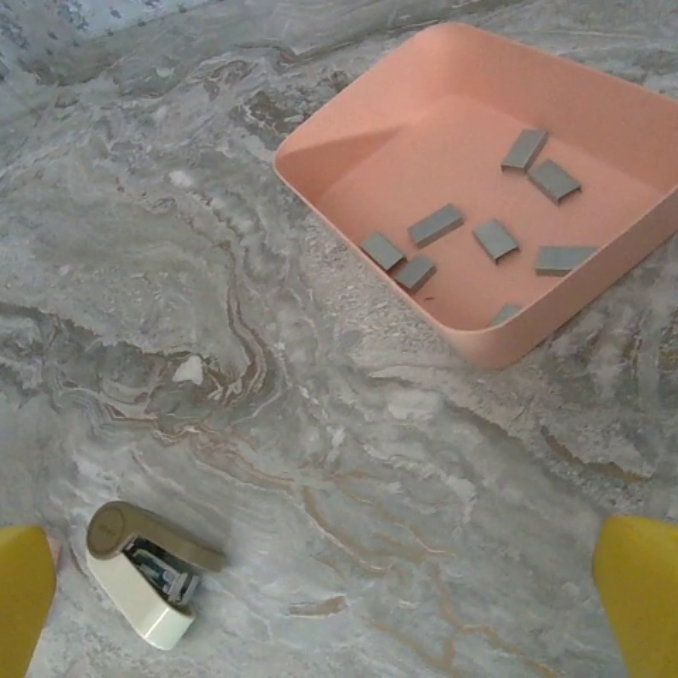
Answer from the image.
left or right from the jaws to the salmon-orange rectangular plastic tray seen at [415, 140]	right
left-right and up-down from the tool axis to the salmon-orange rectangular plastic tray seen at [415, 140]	59 mm to the right, then 39 mm up
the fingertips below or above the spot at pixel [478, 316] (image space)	below
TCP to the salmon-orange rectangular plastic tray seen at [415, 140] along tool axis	281 mm
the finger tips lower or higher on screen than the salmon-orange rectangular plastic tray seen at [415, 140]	lower
